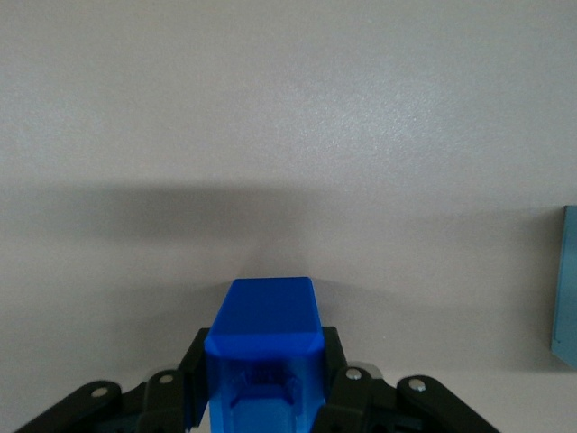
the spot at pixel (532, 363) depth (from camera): 0.206 m
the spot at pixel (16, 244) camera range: 0.185 m
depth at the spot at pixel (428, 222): 0.193 m
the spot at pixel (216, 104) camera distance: 0.180 m
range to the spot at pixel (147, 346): 0.195 m
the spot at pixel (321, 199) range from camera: 0.189 m
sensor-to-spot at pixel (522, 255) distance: 0.197 m
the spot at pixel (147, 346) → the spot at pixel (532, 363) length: 0.226 m
